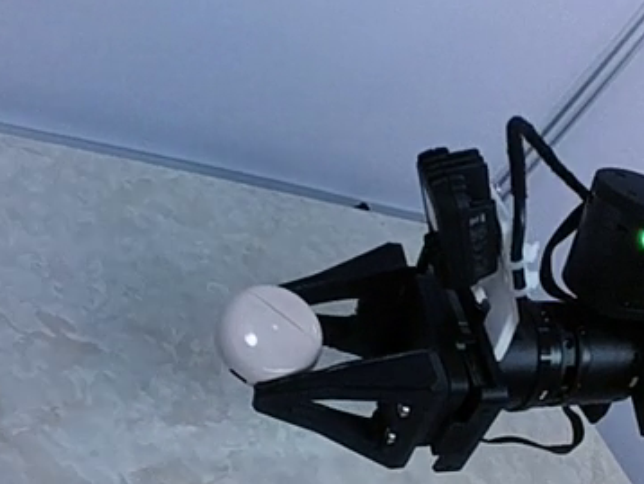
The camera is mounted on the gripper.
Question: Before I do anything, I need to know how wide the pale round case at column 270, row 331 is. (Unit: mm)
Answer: Just about 48 millimetres.

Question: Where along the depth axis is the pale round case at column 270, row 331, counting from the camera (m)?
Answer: I'd estimate 0.279 metres.

